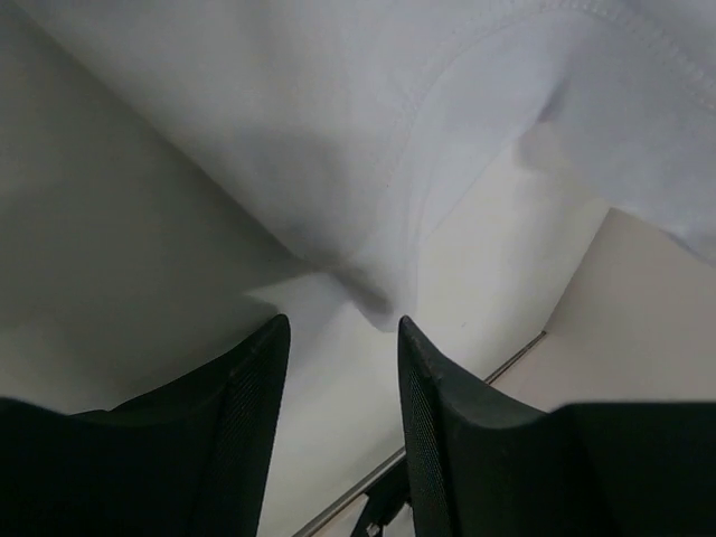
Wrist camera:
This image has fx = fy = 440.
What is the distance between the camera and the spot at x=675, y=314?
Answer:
50.1 cm.
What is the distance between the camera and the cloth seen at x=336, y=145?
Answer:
12.3 cm.
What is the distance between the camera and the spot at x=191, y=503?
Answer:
6.7 cm.
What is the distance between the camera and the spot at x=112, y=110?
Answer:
7.9 cm.
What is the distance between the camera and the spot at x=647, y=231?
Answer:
50.1 cm.
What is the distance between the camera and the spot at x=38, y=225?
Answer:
8.0 cm.
